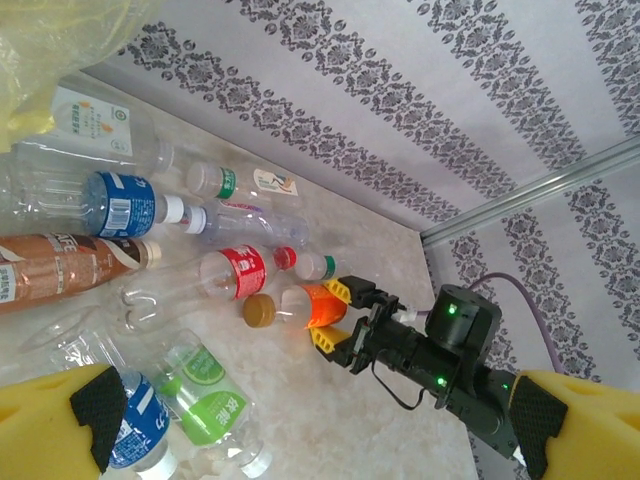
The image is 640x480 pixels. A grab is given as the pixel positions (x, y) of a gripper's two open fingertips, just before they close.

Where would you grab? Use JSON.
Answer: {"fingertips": [[80, 194], [165, 191]]}

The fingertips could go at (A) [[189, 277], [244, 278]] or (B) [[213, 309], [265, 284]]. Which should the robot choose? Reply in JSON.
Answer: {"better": "B", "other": "finger_hits_object"}

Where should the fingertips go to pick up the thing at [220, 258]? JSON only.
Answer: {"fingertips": [[215, 245], [240, 306]]}

